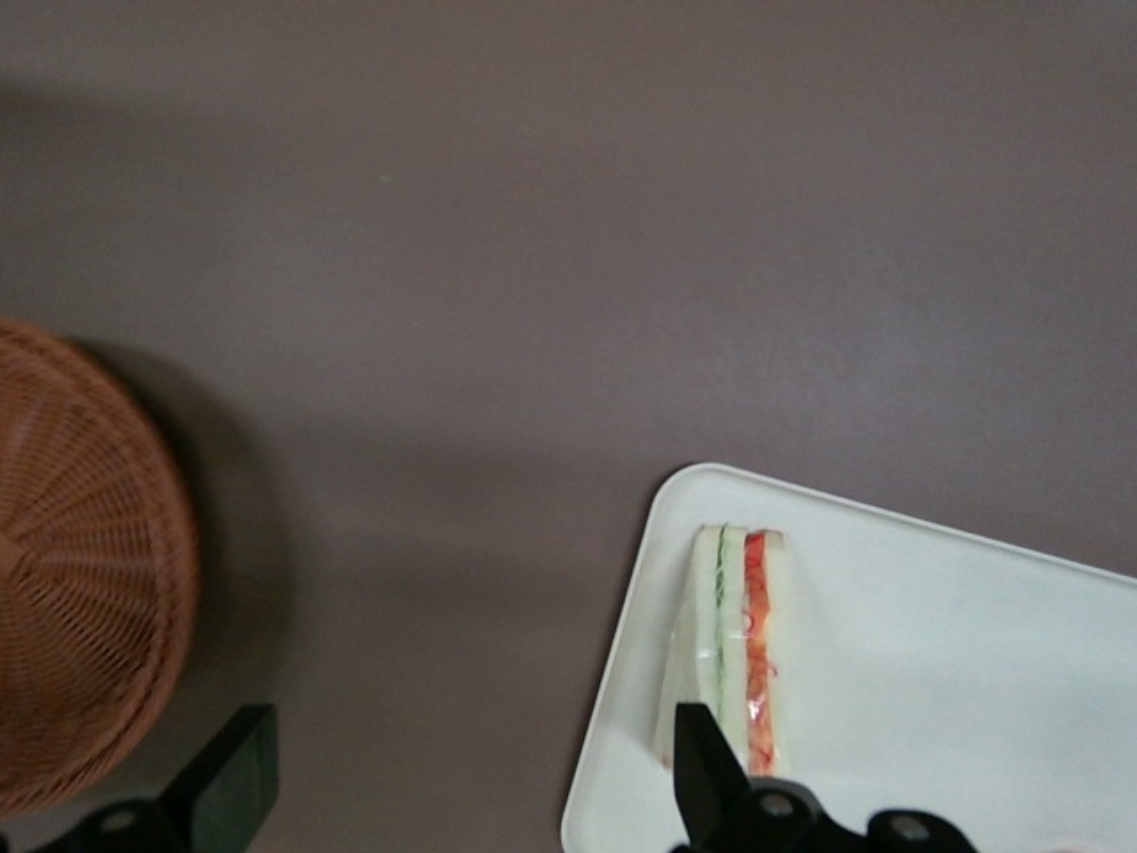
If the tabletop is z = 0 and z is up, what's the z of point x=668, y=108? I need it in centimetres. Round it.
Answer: about 0 centimeters
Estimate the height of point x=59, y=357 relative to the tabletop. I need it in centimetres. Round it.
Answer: about 5 centimeters
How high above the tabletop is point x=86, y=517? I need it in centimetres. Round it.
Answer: about 2 centimeters
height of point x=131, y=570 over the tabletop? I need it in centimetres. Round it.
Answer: about 2 centimeters
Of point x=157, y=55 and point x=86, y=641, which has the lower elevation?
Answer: point x=157, y=55
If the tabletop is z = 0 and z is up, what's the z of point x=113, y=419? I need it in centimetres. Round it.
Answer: about 5 centimeters
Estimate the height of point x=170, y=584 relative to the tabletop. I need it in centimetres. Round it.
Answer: about 4 centimeters
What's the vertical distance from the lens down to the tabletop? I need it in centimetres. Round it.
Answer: about 41 centimeters
